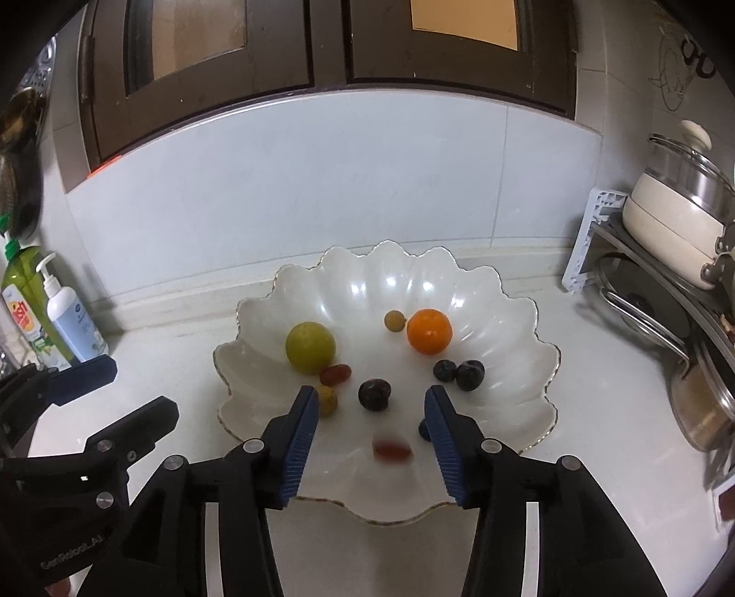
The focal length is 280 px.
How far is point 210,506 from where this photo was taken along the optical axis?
169 millimetres

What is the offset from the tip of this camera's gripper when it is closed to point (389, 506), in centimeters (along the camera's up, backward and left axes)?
(-7.1, -0.5, -0.9)

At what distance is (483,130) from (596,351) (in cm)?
29.6

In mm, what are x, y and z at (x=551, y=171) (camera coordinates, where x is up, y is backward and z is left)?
(191, -286, -238)

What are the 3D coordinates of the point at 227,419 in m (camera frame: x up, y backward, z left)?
(-0.070, -0.163, 0.096)

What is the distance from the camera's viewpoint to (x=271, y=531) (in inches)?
6.27

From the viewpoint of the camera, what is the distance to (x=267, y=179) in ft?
0.85

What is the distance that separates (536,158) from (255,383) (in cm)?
40.3

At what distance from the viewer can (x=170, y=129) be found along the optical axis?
23.3cm

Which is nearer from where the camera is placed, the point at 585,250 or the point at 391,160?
the point at 391,160

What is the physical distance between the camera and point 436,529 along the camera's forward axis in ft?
0.52

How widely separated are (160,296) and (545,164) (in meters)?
0.55

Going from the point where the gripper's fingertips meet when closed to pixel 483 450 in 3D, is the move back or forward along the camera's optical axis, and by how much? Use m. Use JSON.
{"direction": "back", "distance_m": 0.054}

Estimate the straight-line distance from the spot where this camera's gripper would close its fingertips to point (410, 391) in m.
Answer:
0.12

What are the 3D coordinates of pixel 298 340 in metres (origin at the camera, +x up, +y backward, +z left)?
(-0.022, -0.245, 0.065)

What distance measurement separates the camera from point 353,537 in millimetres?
158

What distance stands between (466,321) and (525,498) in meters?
0.24

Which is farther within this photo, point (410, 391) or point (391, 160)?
point (391, 160)

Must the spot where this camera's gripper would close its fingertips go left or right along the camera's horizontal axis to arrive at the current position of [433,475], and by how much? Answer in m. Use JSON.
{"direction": "right", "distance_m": 0.044}

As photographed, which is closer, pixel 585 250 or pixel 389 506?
pixel 389 506

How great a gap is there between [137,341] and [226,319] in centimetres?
16.1

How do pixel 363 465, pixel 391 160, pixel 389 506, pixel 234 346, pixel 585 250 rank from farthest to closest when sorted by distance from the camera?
pixel 585 250 → pixel 391 160 → pixel 234 346 → pixel 363 465 → pixel 389 506

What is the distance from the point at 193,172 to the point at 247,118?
84 millimetres

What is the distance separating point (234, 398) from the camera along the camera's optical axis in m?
0.19

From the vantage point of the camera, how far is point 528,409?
0.582 feet

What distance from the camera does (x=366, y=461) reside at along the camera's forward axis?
0.646 ft

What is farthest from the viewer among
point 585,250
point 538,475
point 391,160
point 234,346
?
point 585,250
